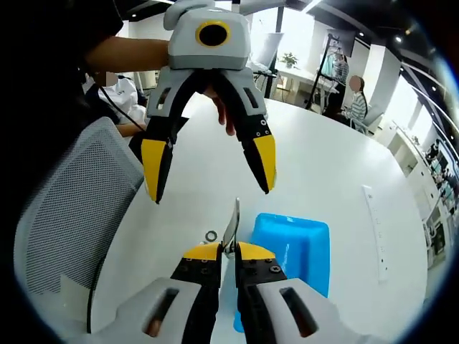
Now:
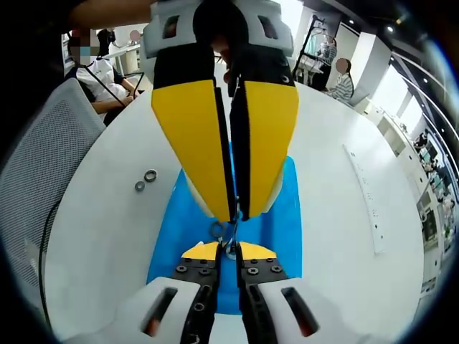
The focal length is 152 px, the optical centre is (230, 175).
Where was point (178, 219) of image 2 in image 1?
hidden
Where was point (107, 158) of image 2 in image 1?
[159, 212]
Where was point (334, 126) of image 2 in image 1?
[355, 167]
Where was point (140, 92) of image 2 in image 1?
hidden
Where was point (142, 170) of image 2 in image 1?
[201, 229]
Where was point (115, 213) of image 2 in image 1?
hidden
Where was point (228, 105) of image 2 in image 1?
hidden
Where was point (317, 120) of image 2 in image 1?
[341, 164]
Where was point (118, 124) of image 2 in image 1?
hidden
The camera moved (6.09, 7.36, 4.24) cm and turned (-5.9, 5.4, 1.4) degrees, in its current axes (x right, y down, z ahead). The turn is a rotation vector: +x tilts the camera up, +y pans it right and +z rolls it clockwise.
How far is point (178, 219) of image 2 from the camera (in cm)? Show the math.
Same point in image 1: hidden, so can't triangulate
Depth by eye ~ 14.3 cm
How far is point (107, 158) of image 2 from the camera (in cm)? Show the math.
Same point in image 1: (159, 212)
Lens distortion: too large to triangulate
Depth by eye ~ 19.4 cm
